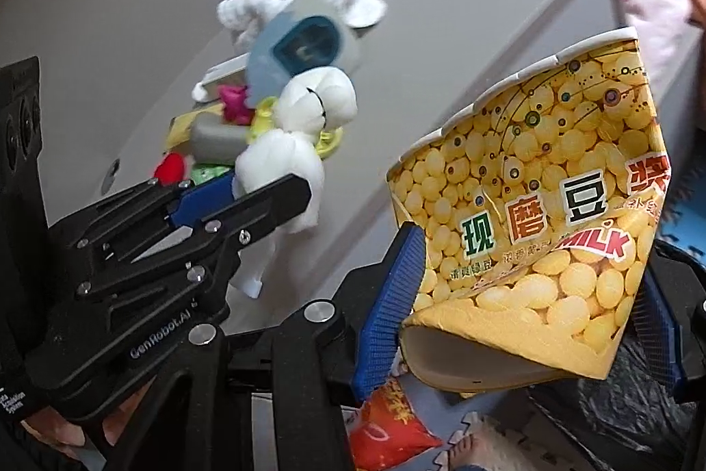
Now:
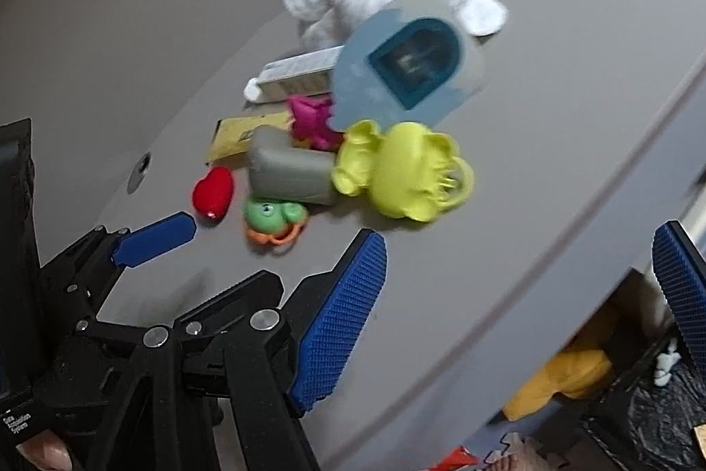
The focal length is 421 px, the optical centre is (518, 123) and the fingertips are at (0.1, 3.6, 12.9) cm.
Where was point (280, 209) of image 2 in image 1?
[213, 171]
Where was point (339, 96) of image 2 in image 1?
[252, 80]
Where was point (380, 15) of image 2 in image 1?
[279, 17]
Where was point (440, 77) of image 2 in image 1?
[327, 60]
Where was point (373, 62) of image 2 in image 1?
[276, 53]
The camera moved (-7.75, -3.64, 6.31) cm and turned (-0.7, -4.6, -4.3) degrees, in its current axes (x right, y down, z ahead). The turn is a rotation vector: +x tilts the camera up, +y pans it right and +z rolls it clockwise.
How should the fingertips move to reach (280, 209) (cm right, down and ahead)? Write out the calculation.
Same point in image 1: (213, 171)
Lens distortion: too large to triangulate
Depth by eye ≈ 23.6 cm
Right of the camera ≈ -15.4 cm
Down from the camera ≈ 5.6 cm
From the fingertips = (right, down, depth) − fingertips = (-15.4, 5.6, 23.6) − (0.1, 3.6, 12.9) = (-15.5, 2.0, 10.7) cm
Is that point where the fingertips would close? no
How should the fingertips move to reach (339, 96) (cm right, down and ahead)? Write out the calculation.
Same point in image 1: (252, 80)
Lens distortion: too large to triangulate
Depth by eye ≈ 24.6 cm
Right of the camera ≈ -11.2 cm
Down from the camera ≈ -1.7 cm
From the fingertips = (right, down, depth) − fingertips = (-11.2, -1.7, 24.6) − (0.1, 3.6, 12.9) = (-11.3, -5.3, 11.7) cm
Is that point where the fingertips would close? no
